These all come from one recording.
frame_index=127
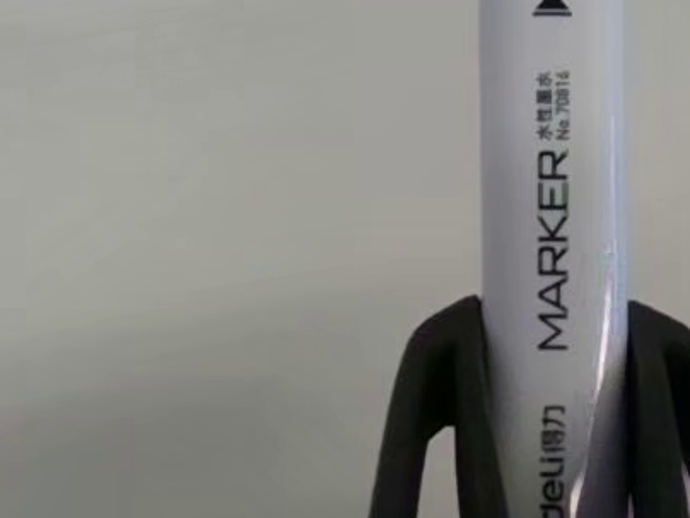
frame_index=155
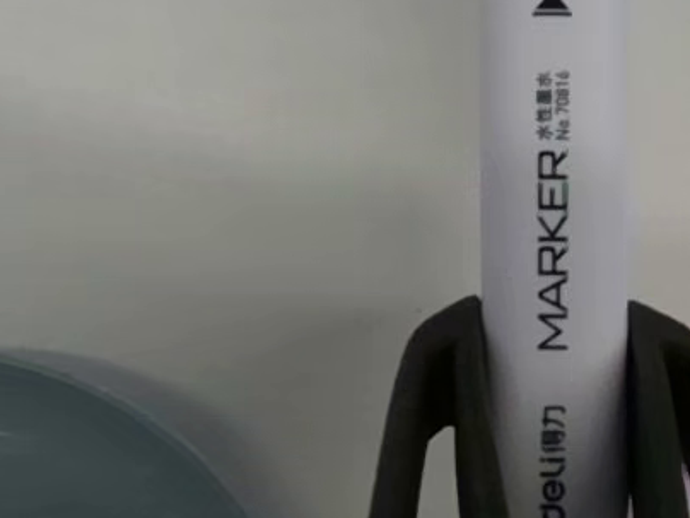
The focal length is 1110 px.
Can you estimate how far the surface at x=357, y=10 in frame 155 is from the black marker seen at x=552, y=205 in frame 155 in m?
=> 0.058 m.
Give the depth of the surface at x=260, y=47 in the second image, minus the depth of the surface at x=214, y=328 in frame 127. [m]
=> -0.078 m.
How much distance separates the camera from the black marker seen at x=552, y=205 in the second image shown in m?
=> 0.111 m.
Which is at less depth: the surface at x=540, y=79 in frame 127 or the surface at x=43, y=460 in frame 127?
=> The surface at x=540, y=79 in frame 127.
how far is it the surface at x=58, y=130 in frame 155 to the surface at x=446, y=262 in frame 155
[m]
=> 0.055 m.
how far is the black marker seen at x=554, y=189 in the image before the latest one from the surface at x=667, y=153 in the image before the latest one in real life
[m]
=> 0.155 m.
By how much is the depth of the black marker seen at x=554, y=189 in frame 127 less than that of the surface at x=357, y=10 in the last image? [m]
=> 0.050 m.
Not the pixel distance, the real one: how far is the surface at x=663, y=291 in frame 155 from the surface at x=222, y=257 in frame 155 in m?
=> 0.064 m.
